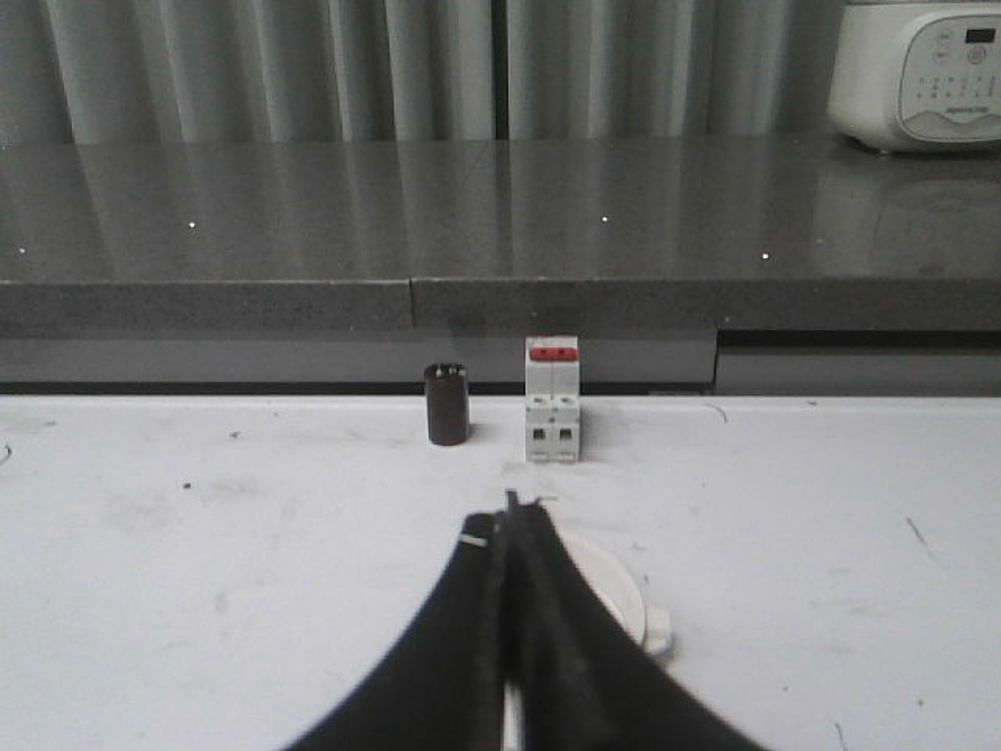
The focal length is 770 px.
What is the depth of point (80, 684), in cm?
35.6
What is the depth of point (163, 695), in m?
0.349
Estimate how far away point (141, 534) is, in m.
0.456
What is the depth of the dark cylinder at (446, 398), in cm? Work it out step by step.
Real size ≈ 5.7 cm
Edges: (445, 363), (448, 444)
Apparent size = √((448 − 445)² + (444 − 363)²) = 81 px
Distance = focal length × real size ÷ apparent size = 770 × 5.7 ÷ 81 = 54.2 cm
